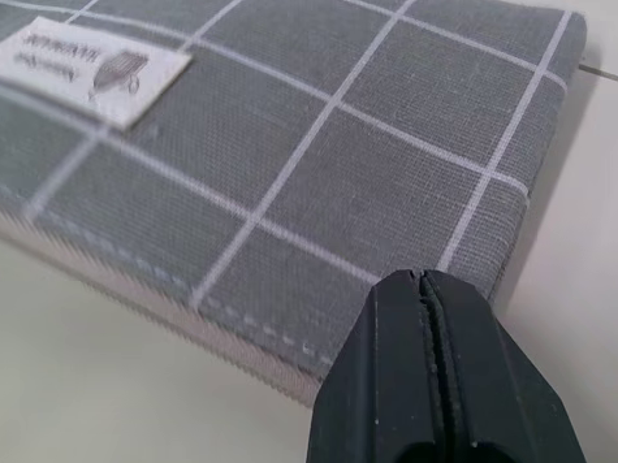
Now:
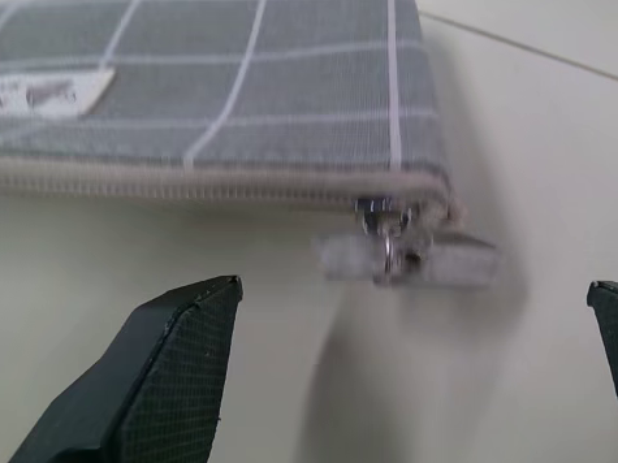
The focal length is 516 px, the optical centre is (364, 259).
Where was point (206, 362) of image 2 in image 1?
on the gripper
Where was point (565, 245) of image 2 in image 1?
out of view
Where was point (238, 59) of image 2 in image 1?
moved
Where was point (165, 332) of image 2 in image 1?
on the gripper
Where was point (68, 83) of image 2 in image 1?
moved
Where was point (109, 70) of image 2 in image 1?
moved
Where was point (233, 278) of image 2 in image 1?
on the gripper
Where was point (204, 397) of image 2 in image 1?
on the gripper
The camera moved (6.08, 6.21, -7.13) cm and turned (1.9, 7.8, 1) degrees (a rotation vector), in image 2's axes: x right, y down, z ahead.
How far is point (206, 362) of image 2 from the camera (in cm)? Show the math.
Same point in image 1: it moves with the camera, so can't triangulate
Depth ≈ 8.1 cm
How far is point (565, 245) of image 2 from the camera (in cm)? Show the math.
Same point in image 1: out of view, so can't triangulate
Depth ≈ 13.8 cm
